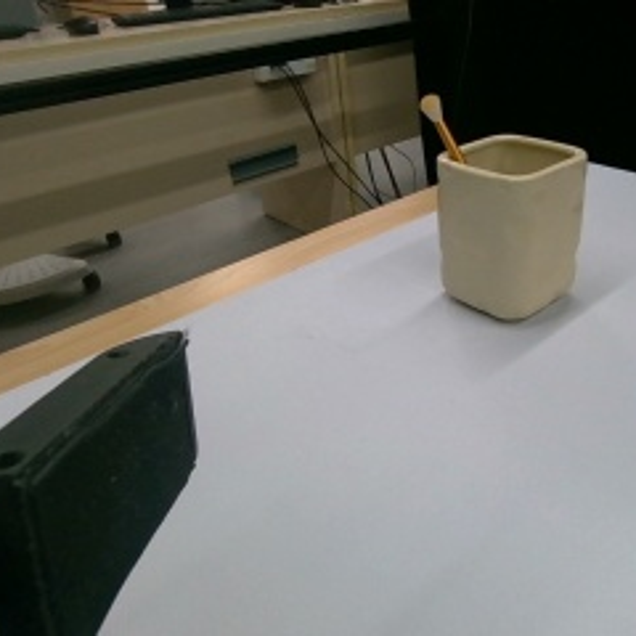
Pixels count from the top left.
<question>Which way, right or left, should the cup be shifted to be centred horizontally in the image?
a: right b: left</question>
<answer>b</answer>
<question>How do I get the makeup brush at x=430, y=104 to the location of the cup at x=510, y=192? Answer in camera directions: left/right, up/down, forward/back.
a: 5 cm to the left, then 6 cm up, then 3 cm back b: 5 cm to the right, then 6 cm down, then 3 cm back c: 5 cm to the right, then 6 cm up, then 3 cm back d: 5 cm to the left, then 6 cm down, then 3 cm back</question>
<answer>b</answer>
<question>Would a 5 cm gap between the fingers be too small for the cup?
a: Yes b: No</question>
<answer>a</answer>
